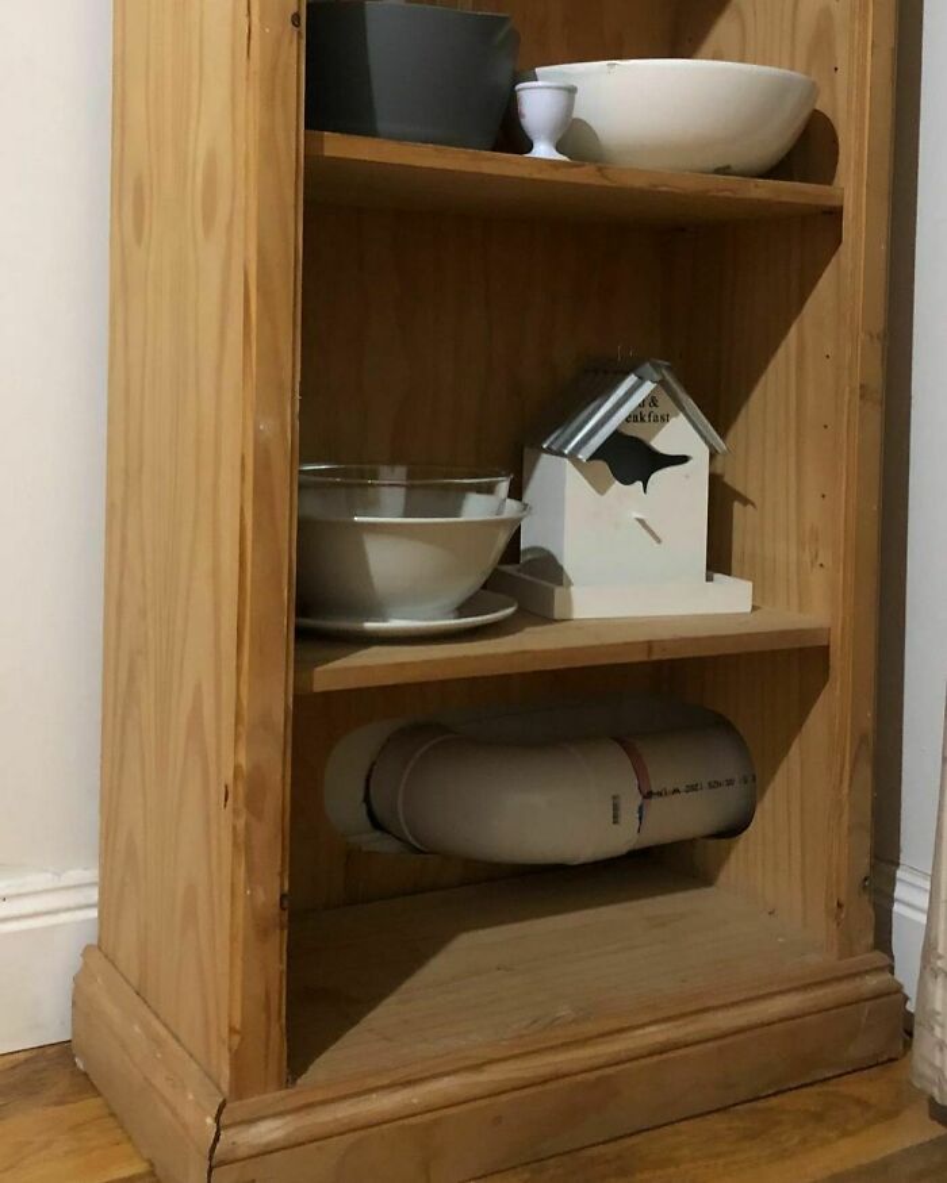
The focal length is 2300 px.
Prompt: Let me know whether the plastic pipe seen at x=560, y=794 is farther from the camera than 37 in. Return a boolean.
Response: True

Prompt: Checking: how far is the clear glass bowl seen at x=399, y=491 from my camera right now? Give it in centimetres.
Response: Around 213.8 cm.

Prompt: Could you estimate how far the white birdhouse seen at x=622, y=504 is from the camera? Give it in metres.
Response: Around 2.193 m.

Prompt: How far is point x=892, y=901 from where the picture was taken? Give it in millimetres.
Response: Around 2314 mm.

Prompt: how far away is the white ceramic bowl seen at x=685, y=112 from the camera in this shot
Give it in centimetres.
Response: Around 202.6 cm.

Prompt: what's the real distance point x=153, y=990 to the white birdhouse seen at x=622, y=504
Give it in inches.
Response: Around 24.8 in.

